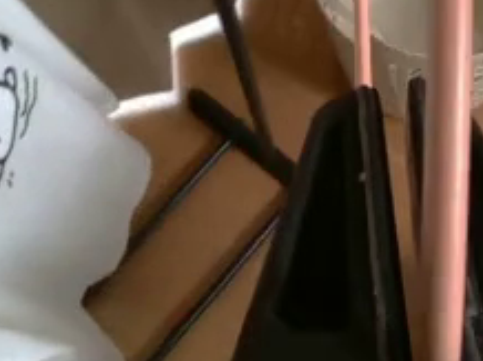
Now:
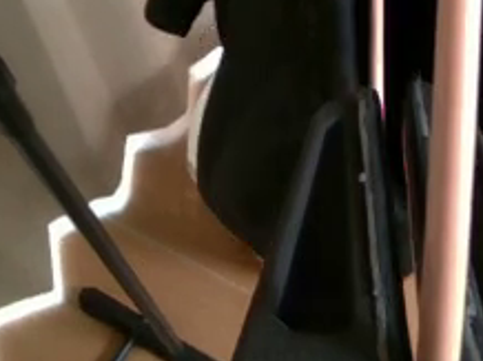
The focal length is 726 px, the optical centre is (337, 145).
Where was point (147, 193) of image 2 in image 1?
[257, 14]
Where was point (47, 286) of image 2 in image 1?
[167, 84]
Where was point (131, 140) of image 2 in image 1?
out of view
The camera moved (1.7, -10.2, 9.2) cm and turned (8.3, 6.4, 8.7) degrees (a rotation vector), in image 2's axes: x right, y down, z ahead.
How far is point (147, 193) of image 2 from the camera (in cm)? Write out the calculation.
In image 1: (257, 14)
Lens distortion: small
With the camera's turn undone = (257, 14) rotated by (-8.3, -6.4, -8.7) degrees = (164, 139)
Parallax in y = 139 - 193 = -54 px
Pixels from centre = 139 - 145 = -6 px
Depth = (focal length * move down - pixels from centre * move ahead) / parallax = (726 * (-10.2) - (-6) * 9.2) / (-54) = (-7405.2 - (-55.2)) / (-54) = -7350 / (-54) = 136.1 cm
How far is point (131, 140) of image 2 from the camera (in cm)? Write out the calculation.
In image 1: out of view, so can't triangulate
Estimated depth ~ 129.6 cm
